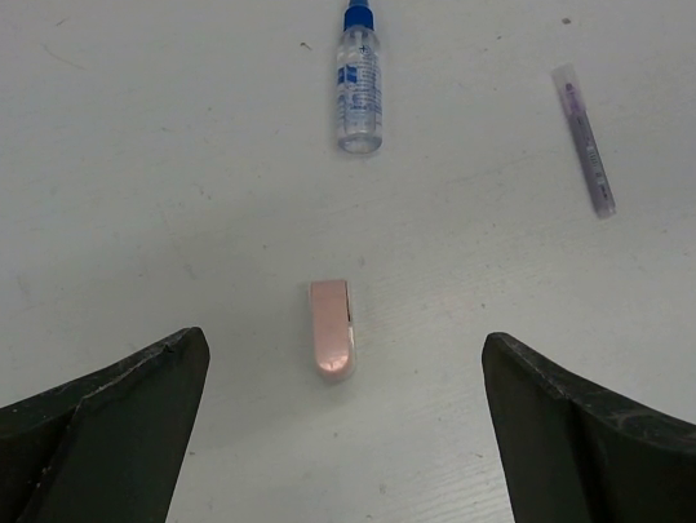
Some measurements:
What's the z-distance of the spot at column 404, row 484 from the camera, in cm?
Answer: Somewhere near 32.0 cm.
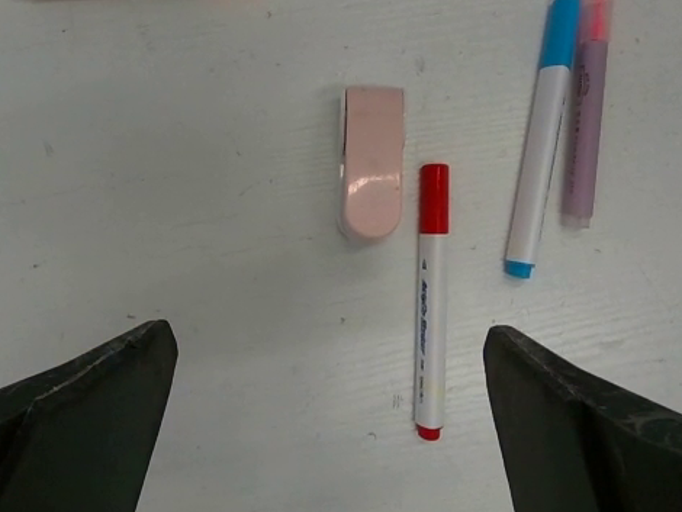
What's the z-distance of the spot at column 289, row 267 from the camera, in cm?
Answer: Somewhere near 25.7 cm.
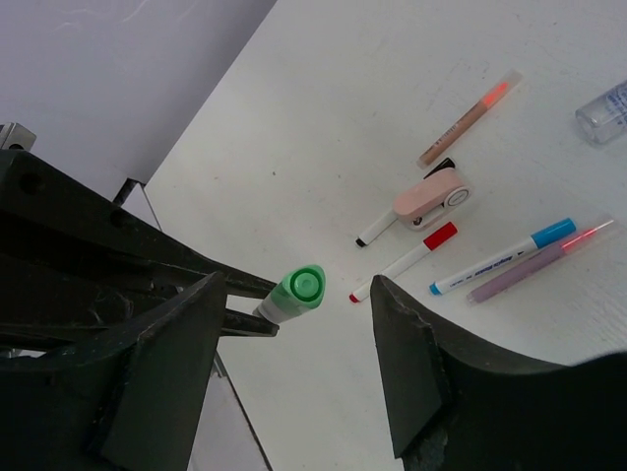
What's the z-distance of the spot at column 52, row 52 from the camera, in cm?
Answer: Somewhere near 55.7 cm.
